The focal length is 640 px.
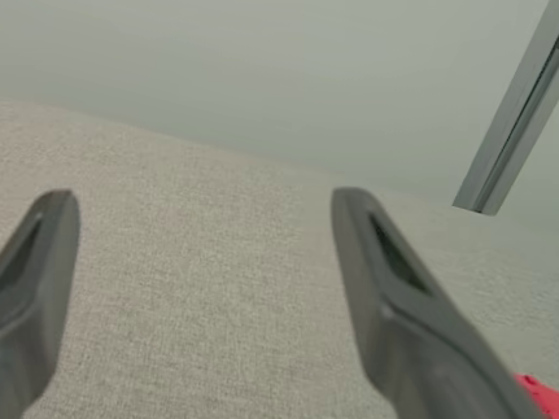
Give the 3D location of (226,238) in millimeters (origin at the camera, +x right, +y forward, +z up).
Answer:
(-32, 385, -17)

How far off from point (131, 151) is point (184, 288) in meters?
0.163

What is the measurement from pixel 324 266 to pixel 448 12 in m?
0.468

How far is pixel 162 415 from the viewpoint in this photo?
0.867ft

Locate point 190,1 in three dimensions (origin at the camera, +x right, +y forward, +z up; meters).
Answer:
(-0.104, 0.718, 0.240)

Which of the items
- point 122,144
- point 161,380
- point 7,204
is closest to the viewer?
point 161,380

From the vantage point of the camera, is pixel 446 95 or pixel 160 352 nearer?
pixel 160 352

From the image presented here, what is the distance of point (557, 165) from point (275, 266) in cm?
61.1

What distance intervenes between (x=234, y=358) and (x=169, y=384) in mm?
35

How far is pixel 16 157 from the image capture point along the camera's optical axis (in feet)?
1.341

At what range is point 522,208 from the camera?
35.11 inches

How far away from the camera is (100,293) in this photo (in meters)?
0.311

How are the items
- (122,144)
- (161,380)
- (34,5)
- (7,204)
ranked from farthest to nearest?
(34,5) > (122,144) > (7,204) > (161,380)

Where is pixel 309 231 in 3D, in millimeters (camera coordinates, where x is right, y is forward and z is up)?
(18, 417, -14)

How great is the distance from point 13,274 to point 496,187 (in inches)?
33.79

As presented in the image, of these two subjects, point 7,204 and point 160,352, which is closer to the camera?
point 160,352

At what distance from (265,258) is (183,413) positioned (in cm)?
12.3

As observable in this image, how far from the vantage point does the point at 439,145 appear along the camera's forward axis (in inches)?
32.60

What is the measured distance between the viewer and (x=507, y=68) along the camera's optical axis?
77.6 cm

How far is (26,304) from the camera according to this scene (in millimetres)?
79

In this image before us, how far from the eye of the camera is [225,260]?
36.4 centimetres

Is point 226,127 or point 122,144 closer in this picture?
point 122,144

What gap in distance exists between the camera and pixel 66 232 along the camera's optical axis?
0.095 m
